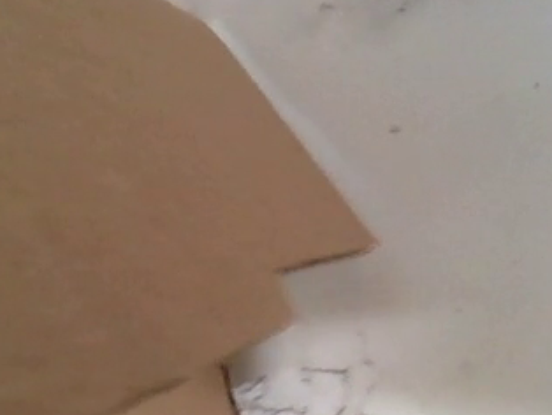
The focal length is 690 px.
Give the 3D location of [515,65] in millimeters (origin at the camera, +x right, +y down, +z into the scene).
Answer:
(35, -20, 107)

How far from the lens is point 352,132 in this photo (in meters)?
0.115

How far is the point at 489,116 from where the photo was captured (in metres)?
0.109

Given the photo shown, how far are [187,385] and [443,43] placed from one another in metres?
0.072

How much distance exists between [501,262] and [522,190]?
1.1 centimetres

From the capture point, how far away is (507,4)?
0.107 metres

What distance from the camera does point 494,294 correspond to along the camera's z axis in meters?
0.110

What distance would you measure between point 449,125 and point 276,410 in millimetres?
57

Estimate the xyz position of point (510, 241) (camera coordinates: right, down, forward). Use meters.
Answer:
(0.036, 0.005, 0.108)

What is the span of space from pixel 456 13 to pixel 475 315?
0.151ft

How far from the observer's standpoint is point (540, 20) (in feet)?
0.347

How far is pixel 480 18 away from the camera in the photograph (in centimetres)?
10.8

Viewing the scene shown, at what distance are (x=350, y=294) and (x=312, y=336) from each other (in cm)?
1.0

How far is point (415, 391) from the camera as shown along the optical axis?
0.114 m

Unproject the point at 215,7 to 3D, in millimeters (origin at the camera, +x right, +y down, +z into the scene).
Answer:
(-11, -33, 121)

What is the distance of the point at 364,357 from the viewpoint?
11.7 cm

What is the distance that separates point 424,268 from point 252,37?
48mm

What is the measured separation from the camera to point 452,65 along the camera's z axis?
11.0cm
